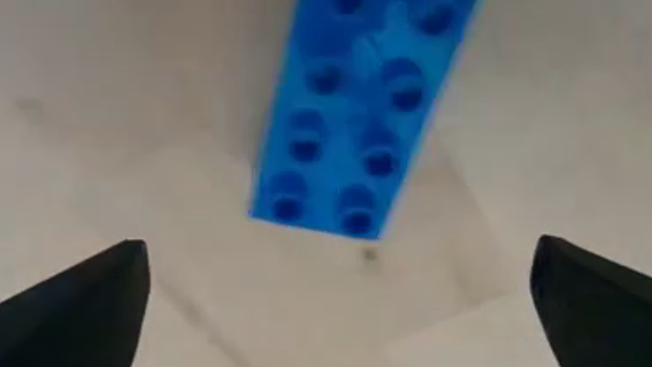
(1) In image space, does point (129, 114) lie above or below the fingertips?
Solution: above
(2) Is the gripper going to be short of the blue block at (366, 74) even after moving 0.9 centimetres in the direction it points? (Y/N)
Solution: Y
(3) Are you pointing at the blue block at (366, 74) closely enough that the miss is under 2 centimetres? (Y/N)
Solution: N
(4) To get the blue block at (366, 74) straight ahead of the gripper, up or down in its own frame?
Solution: up
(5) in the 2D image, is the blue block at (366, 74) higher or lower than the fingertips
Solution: higher
